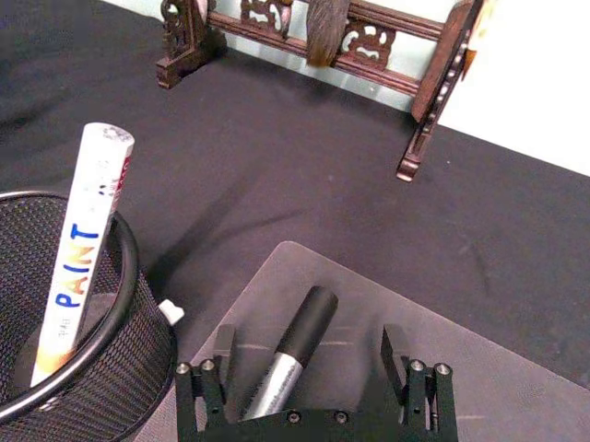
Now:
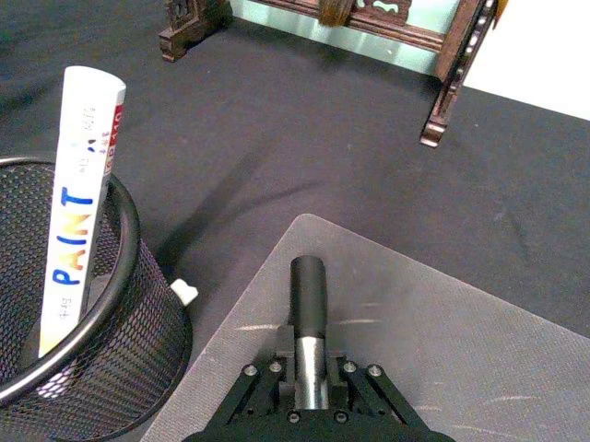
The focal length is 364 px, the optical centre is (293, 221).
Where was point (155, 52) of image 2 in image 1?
[151, 78]
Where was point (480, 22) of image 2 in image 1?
[450, 75]
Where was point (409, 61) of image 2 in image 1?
[389, 98]
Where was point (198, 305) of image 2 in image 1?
[184, 325]
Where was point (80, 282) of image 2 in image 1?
[80, 305]
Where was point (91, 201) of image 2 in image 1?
[97, 235]
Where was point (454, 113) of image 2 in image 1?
[427, 151]
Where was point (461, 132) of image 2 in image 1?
[434, 168]
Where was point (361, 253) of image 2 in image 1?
[337, 280]
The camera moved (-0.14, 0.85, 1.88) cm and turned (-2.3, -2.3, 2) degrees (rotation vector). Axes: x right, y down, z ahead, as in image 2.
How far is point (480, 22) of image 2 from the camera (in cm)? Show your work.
In image 1: (450, 75)
Lens distortion: small
Corrected for the turn = (450, 75) rotated by (2.3, 2.3, -2) degrees = (465, 49)
Disparity in y = 49 - 22 = 27 px
Pixels from centre = 49 - 221 = -172 px
Depth = (focal length · move down - pixels from centre · move ahead) / disparity = (364 · 0.85 - (-172) · 1.88) / 27 = (309.4 - (-323.36)) / 27 = 632.76 / 27 = 23.4 cm
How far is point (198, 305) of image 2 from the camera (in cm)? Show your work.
In image 1: (184, 325)
Lens distortion: small
Corrected for the turn = (184, 325) rotated by (2.3, 2.3, -2) degrees = (204, 312)
Disparity in y = 312 - 305 = 7 px, too small to triangulate
Estimated depth ≈ 20.0 cm
